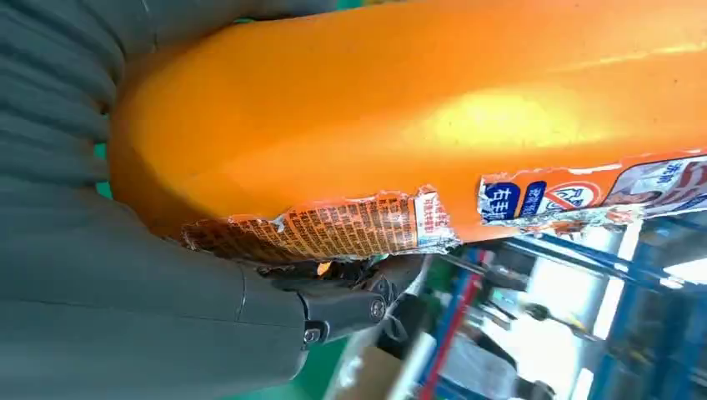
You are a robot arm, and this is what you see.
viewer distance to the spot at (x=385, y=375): 92.7 cm
